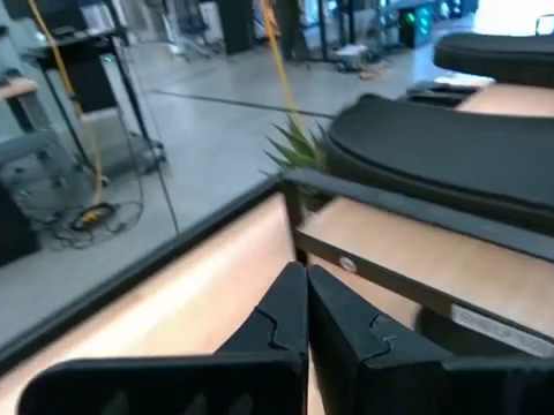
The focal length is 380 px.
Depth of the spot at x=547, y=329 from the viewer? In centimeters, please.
About 13 centimeters from the camera.
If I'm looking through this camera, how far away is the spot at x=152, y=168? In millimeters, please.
The depth is 2610 millimeters.
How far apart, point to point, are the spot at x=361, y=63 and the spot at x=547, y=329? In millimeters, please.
They're about 4356 millimeters apart.
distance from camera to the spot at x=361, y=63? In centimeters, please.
I'd say 409 centimeters.
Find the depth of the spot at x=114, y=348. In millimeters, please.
341 millimeters from the camera.
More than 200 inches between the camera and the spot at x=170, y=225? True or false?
false
